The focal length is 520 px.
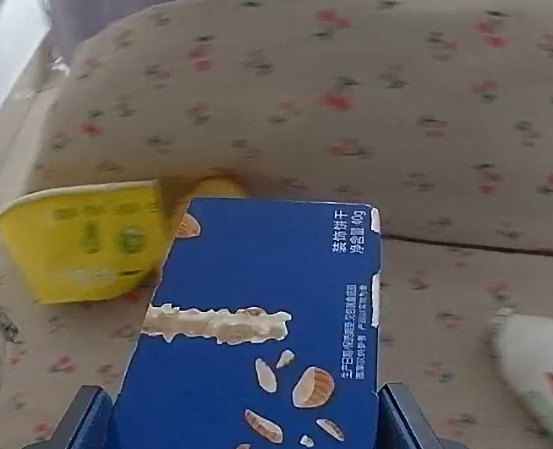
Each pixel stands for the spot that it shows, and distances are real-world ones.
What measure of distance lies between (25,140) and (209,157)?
3.238 ft

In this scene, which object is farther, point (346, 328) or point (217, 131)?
point (217, 131)

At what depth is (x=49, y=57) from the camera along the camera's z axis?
1.33 m

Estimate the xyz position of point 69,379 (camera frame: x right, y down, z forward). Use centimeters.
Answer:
(-12.7, 9.5, 29.4)

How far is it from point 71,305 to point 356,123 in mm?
220

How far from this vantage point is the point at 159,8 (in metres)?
0.27

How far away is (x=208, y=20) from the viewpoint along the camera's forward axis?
0.26 meters

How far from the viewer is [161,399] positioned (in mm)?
109

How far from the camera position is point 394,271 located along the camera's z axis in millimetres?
304

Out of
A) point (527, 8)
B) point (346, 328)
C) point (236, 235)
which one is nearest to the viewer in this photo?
point (346, 328)

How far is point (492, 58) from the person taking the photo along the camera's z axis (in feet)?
0.78

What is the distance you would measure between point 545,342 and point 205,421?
19.4 centimetres

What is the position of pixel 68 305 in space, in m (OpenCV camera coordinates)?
(-0.142, 0.054, 0.332)

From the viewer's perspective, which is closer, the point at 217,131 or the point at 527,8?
the point at 527,8

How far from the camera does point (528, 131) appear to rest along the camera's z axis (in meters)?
0.25

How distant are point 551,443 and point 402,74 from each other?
199mm

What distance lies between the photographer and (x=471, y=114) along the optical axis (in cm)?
24.9

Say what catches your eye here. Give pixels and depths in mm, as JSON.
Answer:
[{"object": "blue biscuit box", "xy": [263, 353], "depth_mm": 116}]
